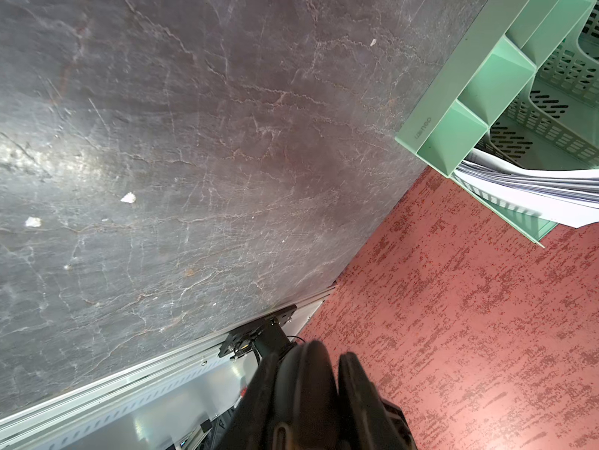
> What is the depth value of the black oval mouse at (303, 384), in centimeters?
8.0
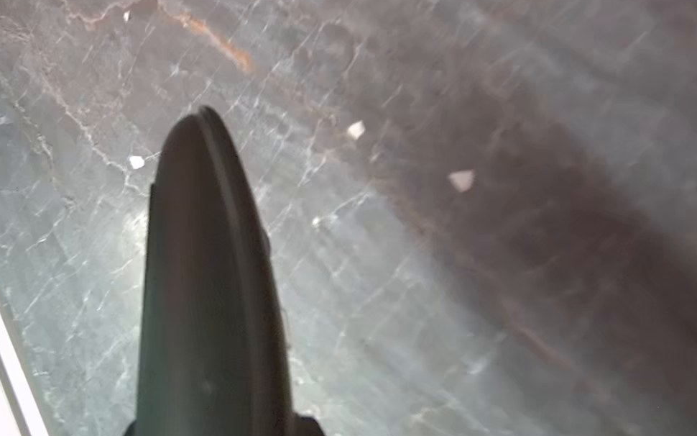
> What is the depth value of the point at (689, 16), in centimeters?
22.0
